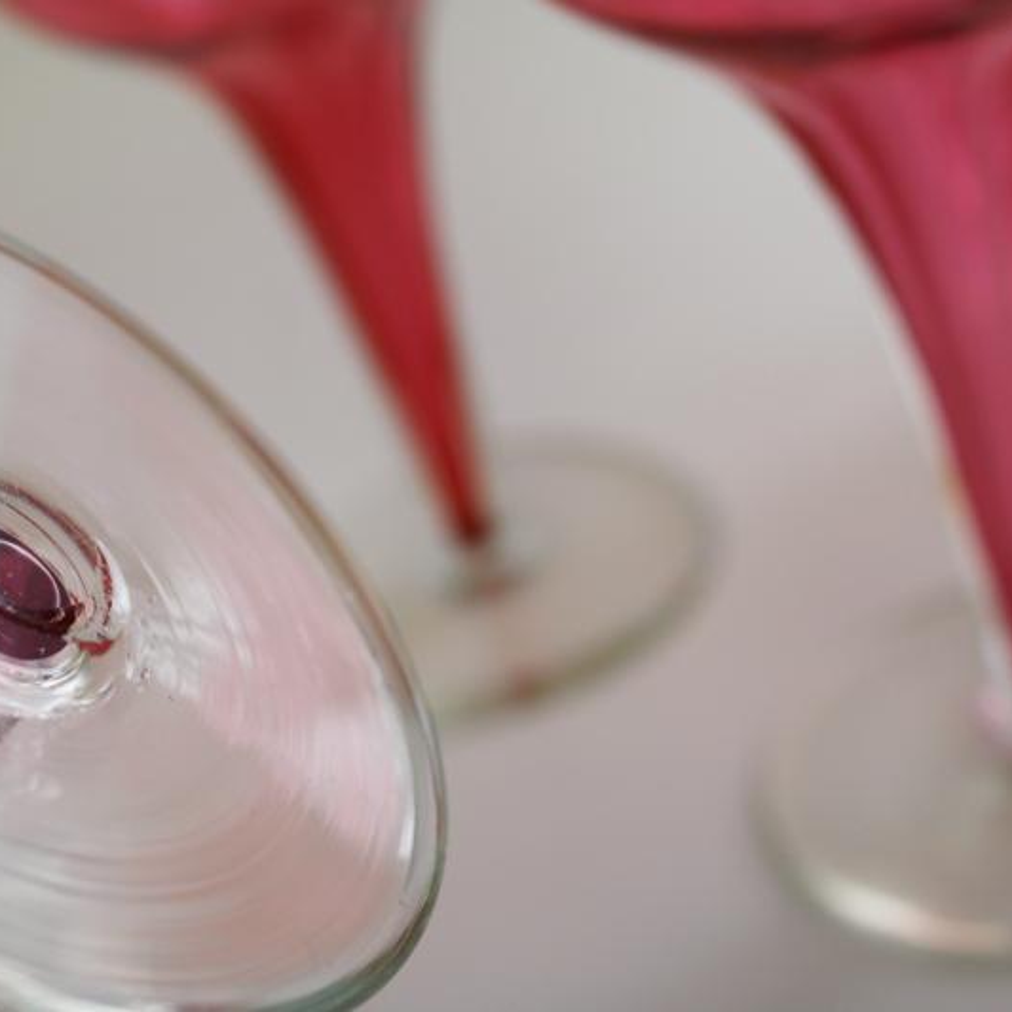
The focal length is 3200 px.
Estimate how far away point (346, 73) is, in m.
0.512
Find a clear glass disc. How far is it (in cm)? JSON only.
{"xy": [540, 572], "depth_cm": 54.4}
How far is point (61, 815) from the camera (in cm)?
37.7
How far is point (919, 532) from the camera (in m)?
0.496
